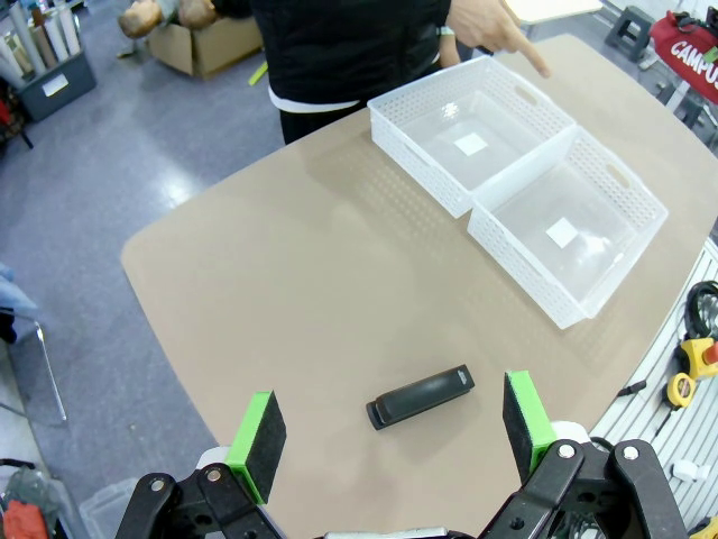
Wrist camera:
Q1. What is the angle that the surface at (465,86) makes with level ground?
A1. 79°

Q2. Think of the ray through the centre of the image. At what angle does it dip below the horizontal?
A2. 63°

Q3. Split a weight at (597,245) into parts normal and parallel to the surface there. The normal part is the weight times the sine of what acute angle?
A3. 90°

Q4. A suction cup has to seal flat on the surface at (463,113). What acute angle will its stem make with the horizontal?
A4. 88°

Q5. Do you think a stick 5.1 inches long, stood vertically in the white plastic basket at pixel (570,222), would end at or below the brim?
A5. no

